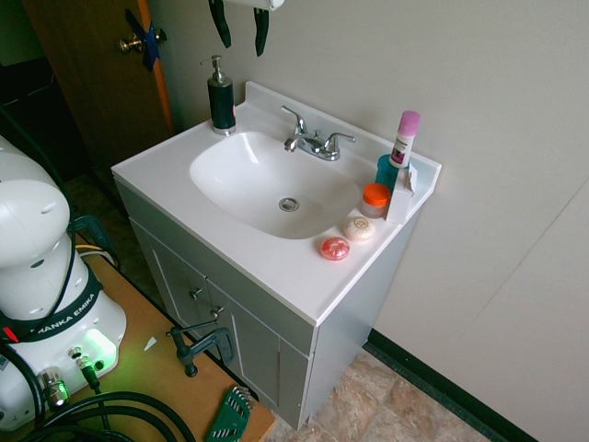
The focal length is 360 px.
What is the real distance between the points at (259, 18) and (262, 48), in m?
0.072
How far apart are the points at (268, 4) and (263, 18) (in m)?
0.048
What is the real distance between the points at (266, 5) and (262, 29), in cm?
6.2
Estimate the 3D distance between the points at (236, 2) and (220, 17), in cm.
6.7
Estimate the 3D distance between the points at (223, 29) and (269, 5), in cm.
14.9
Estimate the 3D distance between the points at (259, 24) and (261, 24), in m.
0.006
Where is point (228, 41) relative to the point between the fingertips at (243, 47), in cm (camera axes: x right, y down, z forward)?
-3.5, -1.6, 0.7
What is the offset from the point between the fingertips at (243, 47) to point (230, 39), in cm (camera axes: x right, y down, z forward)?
-3.2, -2.4, 1.0
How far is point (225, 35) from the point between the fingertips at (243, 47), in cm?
4.7
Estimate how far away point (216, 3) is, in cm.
78.3
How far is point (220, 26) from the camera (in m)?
0.819
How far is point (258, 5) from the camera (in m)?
0.733
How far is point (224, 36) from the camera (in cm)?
83.3
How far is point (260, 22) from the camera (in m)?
0.765
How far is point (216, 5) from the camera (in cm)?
78.6
